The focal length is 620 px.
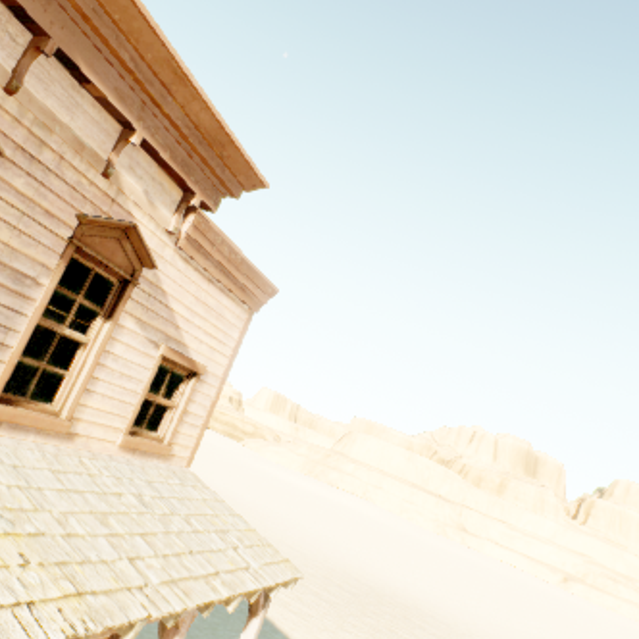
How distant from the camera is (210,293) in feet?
28.8

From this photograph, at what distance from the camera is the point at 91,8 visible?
4913mm

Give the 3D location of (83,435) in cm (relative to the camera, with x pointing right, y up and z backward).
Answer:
(-274, -130, -716)

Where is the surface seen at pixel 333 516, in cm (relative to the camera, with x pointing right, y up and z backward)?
(110, -1761, -5871)

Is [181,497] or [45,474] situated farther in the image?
[181,497]

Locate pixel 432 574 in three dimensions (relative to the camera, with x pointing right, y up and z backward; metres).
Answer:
(7.81, -17.75, -46.39)

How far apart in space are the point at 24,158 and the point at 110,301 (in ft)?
6.97

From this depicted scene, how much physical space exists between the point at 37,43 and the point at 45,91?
450 mm

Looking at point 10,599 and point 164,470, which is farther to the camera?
point 164,470

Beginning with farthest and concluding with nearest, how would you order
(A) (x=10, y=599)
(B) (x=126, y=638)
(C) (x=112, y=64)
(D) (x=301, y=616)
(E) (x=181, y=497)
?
(D) (x=301, y=616) → (E) (x=181, y=497) → (C) (x=112, y=64) → (B) (x=126, y=638) → (A) (x=10, y=599)

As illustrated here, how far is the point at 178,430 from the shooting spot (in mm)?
9079

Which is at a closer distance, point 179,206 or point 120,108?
point 120,108

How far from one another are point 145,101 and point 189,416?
16.1 ft

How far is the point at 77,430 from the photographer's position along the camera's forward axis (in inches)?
277

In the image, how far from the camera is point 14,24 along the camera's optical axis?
15.5 feet

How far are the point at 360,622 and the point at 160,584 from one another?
19.9 meters

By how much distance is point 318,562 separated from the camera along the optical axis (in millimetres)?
31714

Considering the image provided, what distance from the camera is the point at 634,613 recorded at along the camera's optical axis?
83.6 m

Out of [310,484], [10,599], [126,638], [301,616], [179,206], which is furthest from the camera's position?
[310,484]

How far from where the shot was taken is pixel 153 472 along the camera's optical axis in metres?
8.27

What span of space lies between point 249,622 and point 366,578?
1040 inches

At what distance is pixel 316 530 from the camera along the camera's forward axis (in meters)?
43.9

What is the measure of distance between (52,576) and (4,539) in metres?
0.43
